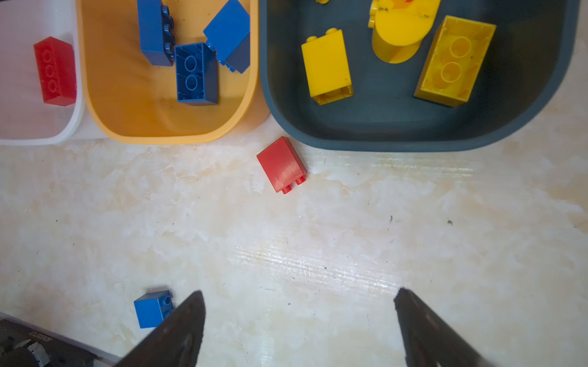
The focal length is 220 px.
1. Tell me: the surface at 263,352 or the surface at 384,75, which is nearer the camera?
surface at 384,75
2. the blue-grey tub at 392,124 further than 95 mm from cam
yep
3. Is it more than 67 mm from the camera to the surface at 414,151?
yep
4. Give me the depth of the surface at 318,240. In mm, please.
216
